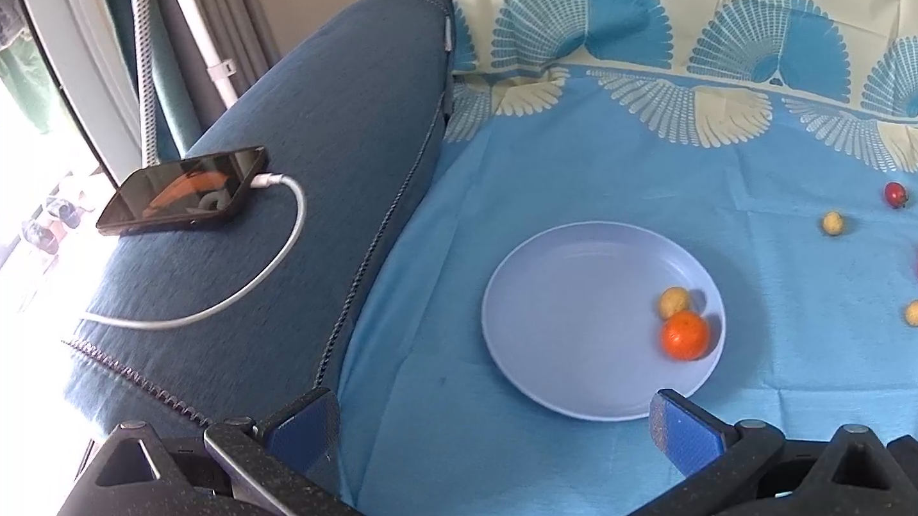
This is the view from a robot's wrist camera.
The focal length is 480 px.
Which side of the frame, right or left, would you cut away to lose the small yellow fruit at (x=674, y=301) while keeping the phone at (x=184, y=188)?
right
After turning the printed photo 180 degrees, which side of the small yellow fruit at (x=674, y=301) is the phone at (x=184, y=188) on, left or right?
right
